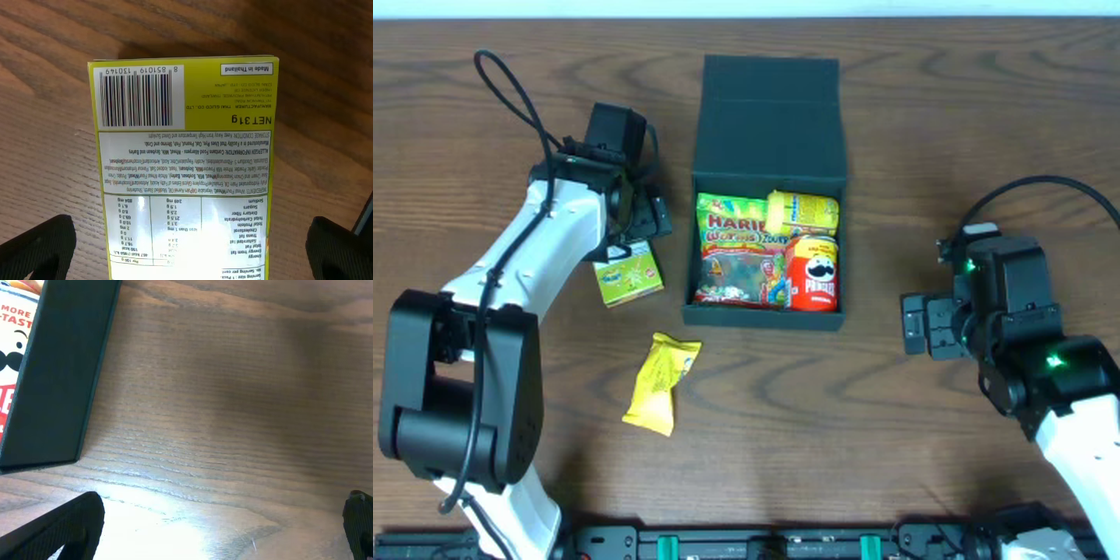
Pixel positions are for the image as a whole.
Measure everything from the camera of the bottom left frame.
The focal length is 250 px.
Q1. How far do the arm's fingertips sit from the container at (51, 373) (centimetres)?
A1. About 14.3 centimetres from the container at (51, 373).

